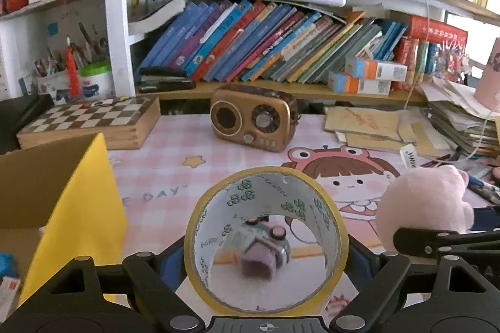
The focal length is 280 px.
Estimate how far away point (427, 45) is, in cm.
60.2
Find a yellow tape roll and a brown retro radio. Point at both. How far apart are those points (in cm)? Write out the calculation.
Yellow tape roll: pixel (274, 191), depth ≈ 15.7 cm
Brown retro radio: pixel (251, 115), depth ≈ 41.9 cm
Gap in the image plane ≈ 9.9 cm
Depth gap = 41.9 - 15.7 = 26.2 cm
Straight-line distance = √(gap in the image plane² + depth gap²) = √(9.9² + 26.2²) = 28.0 cm
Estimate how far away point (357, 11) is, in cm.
58.6
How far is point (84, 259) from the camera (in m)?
0.081
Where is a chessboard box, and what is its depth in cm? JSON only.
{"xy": [131, 134], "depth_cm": 41.7}
